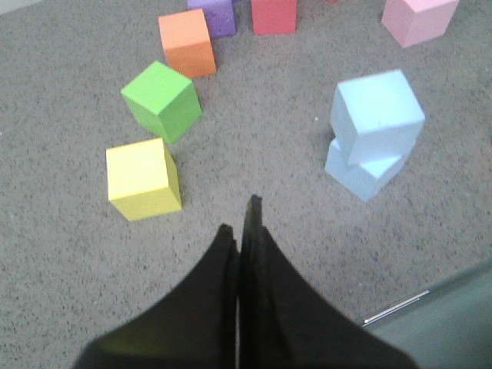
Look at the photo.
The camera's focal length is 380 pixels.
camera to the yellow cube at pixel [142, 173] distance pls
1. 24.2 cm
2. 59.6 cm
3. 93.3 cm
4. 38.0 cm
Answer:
4
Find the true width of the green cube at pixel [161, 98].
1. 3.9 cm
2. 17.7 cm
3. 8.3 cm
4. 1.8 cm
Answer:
3
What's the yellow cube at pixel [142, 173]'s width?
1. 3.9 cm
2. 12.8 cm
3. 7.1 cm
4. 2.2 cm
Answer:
3
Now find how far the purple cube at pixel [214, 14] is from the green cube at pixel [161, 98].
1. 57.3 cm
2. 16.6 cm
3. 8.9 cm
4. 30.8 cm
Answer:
2
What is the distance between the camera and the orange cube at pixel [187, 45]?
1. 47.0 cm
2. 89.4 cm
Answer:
1
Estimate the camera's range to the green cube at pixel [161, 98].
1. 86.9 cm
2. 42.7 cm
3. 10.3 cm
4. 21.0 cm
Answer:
2
